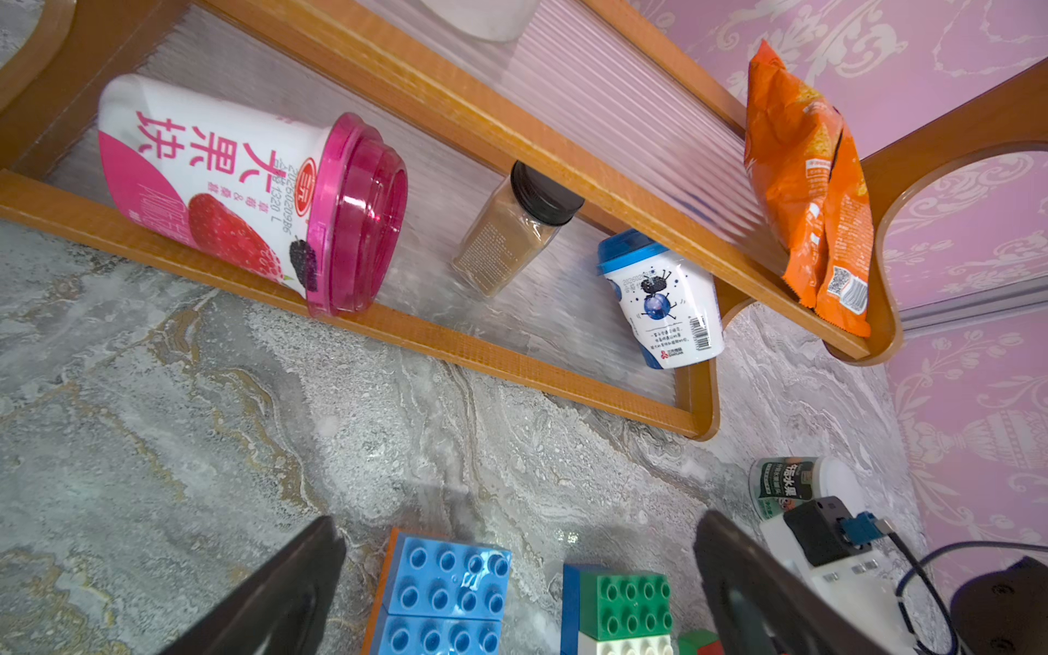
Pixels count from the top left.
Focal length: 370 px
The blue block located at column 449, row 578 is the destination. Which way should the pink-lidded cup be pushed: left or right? right
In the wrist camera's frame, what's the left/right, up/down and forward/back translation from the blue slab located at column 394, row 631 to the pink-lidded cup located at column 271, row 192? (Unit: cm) 5 to the left, 19 up, 1 back
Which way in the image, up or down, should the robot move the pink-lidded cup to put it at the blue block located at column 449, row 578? down
